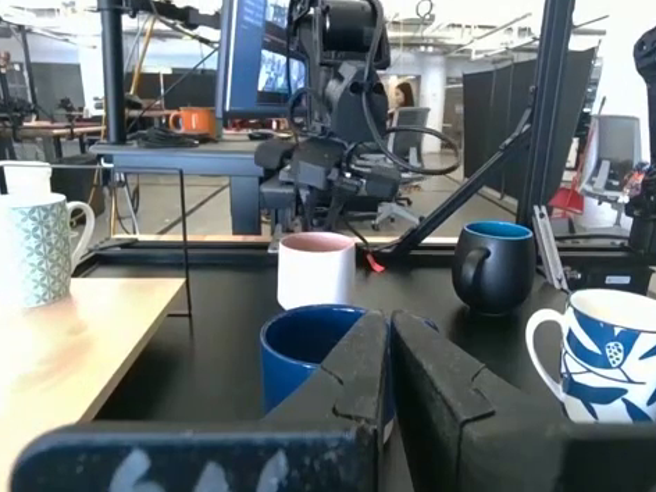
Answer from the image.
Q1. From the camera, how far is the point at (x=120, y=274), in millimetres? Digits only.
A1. 691

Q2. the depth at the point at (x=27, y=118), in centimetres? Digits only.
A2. 412.5

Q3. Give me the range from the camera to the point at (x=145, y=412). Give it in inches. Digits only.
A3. 15.8

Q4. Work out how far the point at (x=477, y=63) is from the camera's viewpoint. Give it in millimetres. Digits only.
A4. 4445

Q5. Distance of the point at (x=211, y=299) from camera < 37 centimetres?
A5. No.

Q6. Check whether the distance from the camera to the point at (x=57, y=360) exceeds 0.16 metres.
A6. Yes.

